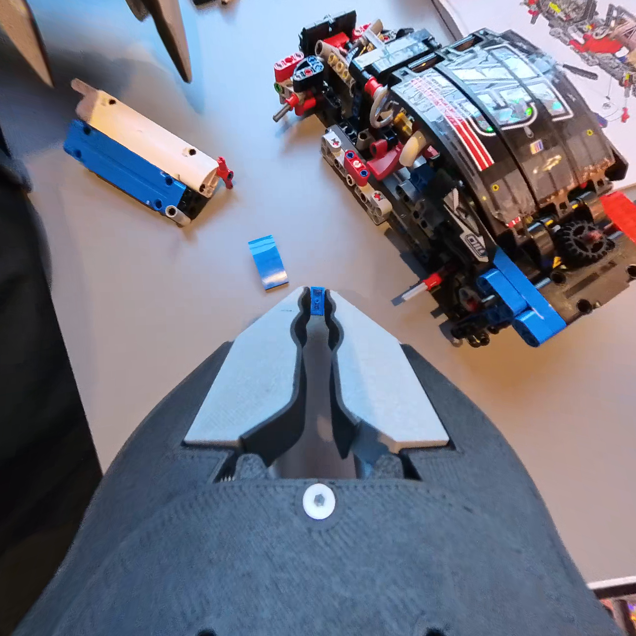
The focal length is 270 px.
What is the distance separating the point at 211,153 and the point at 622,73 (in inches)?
13.09

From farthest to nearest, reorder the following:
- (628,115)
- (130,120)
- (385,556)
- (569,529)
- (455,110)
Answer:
(628,115) > (130,120) > (569,529) > (455,110) > (385,556)

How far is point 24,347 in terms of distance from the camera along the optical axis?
15.2 cm

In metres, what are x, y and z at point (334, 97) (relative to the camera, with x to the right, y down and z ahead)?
(0.011, -0.152, 0.184)

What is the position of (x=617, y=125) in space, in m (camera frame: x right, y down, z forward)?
(0.226, -0.145, 0.201)

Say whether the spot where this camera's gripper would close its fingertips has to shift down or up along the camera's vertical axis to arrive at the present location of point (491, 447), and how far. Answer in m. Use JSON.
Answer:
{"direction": "down", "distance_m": 0.045}

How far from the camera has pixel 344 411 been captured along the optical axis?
0.234 feet

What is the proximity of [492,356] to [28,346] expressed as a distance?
0.272 meters

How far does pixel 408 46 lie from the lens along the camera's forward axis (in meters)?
0.152

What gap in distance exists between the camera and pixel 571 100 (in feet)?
0.400

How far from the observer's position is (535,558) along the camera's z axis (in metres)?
0.046

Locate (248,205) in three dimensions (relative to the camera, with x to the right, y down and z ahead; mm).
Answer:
(-48, -78, 185)

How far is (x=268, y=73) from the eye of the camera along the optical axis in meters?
0.215

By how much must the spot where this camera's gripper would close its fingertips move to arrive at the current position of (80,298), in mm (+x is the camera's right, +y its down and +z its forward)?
(-148, 2, 14)

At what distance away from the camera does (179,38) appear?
0.162 m

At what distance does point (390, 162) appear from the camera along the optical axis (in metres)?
0.151

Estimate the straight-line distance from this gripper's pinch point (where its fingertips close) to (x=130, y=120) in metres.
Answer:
0.167

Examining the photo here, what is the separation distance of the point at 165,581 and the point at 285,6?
369 mm

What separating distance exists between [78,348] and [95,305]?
0.090 ft

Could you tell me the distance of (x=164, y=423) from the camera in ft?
0.221

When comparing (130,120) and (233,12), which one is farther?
(233,12)

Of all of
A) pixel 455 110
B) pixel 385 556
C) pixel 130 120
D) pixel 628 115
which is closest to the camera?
pixel 385 556

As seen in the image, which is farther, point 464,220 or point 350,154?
point 350,154

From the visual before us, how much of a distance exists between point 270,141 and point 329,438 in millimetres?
209

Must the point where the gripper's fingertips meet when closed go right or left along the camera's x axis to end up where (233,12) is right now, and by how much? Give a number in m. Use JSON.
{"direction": "left", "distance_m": 0.073}

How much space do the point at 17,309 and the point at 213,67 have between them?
0.738 ft

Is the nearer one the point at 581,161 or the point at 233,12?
the point at 581,161
